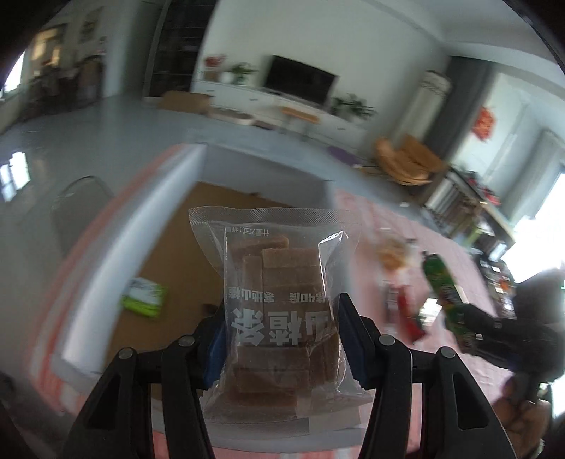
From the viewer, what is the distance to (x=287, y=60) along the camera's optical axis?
197.4 centimetres

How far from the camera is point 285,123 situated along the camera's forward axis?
2.459m

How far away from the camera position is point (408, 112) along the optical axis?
2.123 metres

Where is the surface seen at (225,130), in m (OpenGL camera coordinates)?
(-0.646, 1.208, -2.057)

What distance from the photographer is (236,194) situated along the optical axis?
1.568ft

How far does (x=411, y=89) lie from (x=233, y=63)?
237.6 centimetres

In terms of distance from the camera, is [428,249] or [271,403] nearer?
[271,403]

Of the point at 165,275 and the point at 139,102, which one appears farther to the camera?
the point at 139,102

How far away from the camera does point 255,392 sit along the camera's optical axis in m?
0.095

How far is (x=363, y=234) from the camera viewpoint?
21.98 inches

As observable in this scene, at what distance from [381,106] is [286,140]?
141.7cm

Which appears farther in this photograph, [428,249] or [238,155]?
[428,249]

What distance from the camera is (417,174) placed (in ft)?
5.978

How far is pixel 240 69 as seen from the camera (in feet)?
6.804

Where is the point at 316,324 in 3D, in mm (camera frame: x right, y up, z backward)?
(16, -43, -109)

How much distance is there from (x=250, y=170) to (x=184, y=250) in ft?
0.750

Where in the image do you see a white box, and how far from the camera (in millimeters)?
[141,226], 254 millimeters

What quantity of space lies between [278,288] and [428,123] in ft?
10.031

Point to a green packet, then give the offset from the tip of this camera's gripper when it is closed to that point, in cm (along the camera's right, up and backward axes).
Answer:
[145,298], offset (-19.0, -4.1, -11.5)
